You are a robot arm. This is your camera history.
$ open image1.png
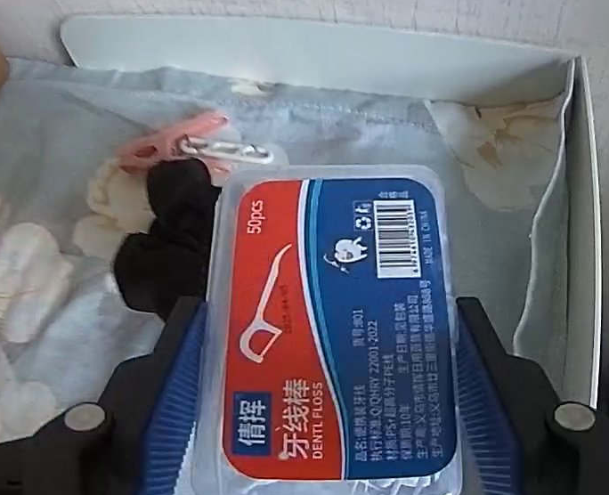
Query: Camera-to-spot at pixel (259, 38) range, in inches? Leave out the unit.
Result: 10.5
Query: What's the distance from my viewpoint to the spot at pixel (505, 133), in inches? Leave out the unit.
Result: 9.5
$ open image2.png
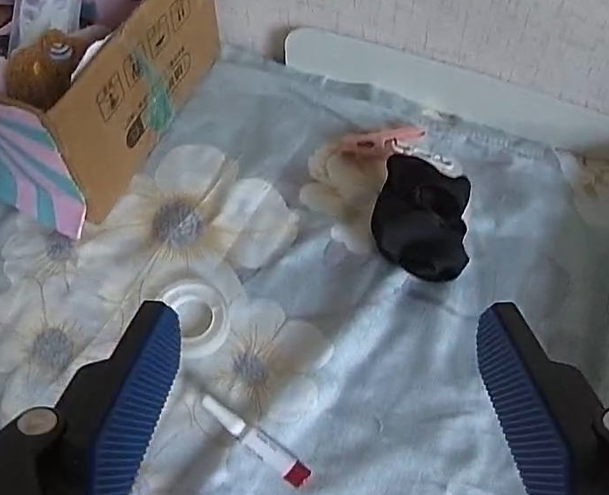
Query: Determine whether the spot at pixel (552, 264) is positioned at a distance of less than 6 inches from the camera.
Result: no
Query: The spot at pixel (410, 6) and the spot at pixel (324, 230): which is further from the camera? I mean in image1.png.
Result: spot at pixel (410, 6)
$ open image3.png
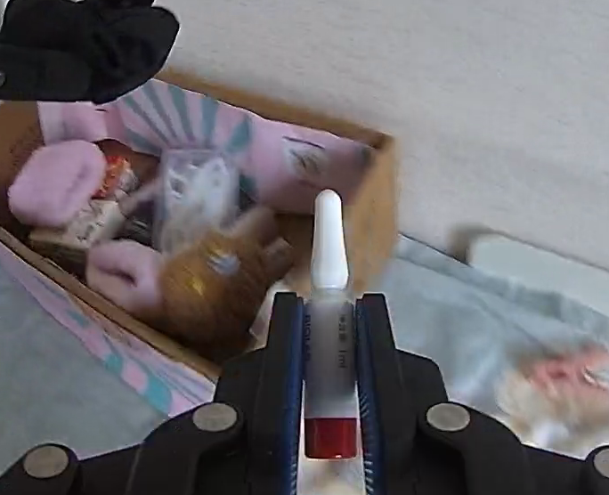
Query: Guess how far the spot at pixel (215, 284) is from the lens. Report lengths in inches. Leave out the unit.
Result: 11.5
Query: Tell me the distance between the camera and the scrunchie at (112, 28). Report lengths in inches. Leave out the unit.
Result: 7.0
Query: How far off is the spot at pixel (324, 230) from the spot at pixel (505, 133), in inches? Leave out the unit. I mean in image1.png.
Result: 6.3
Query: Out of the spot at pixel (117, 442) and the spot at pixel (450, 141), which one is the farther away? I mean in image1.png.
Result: spot at pixel (450, 141)
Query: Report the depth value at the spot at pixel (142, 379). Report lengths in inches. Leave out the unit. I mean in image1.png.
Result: 3.7
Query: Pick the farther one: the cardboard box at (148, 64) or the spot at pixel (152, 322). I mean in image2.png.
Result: cardboard box at (148, 64)
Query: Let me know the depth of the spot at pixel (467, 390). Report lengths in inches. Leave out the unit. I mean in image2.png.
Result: 10.3
